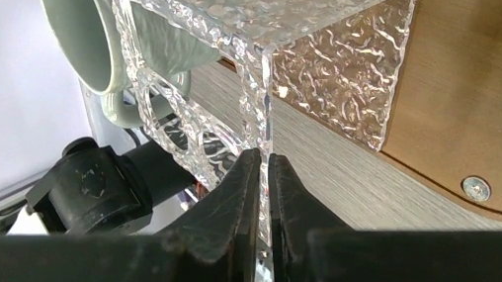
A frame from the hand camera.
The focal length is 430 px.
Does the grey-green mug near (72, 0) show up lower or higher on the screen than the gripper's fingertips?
Higher.
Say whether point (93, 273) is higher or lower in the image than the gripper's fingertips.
Lower.
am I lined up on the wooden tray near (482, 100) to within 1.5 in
No.
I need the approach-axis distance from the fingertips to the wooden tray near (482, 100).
2.9 cm.
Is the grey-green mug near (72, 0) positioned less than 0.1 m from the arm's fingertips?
No.
